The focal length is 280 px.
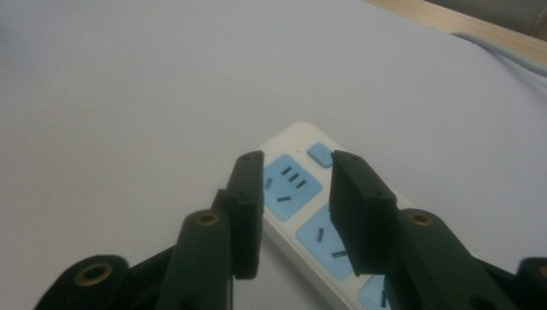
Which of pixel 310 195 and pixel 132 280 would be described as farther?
pixel 310 195

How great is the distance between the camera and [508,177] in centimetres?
20.8

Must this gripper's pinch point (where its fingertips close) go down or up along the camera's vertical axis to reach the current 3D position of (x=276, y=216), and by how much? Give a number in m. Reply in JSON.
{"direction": "down", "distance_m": 0.027}

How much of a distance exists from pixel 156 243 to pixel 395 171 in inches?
6.82

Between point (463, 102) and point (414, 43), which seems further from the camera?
point (414, 43)

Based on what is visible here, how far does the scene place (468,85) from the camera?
10.34 inches

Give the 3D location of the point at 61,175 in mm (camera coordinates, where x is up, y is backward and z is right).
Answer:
(-15, -201, -153)

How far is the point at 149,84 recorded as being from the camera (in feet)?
0.832

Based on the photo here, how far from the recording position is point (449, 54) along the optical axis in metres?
0.288

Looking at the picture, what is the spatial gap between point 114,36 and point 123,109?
0.358ft

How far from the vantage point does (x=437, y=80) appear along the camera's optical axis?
0.265m

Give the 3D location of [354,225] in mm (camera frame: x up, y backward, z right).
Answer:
(-20, -81, 23)

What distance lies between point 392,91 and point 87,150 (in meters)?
0.262

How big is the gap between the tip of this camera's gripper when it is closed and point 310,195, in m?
0.055

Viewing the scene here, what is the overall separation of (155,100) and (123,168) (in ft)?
0.228

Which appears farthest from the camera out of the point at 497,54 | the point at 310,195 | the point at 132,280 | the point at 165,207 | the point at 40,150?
the point at 497,54

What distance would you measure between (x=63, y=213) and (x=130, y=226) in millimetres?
47

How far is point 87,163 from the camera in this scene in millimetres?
207

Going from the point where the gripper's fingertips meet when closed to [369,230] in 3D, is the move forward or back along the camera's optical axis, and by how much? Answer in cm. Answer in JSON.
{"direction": "back", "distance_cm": 3.7}

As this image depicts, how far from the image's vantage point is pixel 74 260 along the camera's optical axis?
0.169m

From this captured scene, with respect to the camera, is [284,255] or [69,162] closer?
[284,255]

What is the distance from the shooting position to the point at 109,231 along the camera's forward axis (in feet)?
0.587

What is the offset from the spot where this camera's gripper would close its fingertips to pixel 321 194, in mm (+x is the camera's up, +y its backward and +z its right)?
(-16, -51, 20)

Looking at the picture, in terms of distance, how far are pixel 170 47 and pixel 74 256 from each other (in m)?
0.207

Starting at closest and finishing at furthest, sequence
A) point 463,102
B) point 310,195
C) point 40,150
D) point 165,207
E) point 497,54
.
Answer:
point 310,195
point 165,207
point 40,150
point 463,102
point 497,54

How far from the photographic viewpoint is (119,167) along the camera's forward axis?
0.205 metres

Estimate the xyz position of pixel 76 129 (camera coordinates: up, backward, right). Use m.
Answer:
(0.020, -0.223, -0.157)
